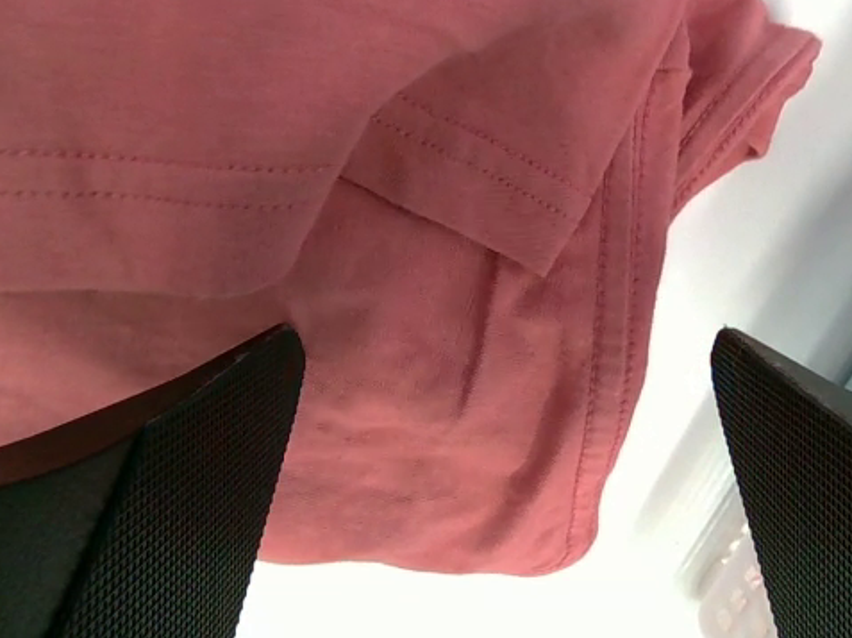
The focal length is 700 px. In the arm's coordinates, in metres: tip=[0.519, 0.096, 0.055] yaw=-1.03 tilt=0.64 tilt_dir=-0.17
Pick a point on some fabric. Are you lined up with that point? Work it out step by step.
Fabric: pixel (392, 90)
Going straight down, the gripper lands at: (469, 299)
Gap right in the picture ≈ -0.015 m
Gap up in the picture ≈ 0.049 m
Picture right, in the arm's axes = (cos(yaw), sin(yaw)) = (cos(-1.03), sin(-1.03)) = (0.515, -0.857)
Picture up, in the arm's axes = (-sin(yaw), cos(yaw)) = (0.857, 0.515)
Move = gap right * picture right + gap up * picture up = -0.015 * (0.515, -0.857) + 0.049 * (0.857, 0.515) = (0.034, 0.038) m
Target = tip + move = (0.519, 0.096) + (0.034, 0.038) = (0.553, 0.134) m
Distance to move = sqrt(0.034^2 + 0.038^2) = 0.051 m
Lined up (within 0.02 m)? 0.051 >= 0.02, so no
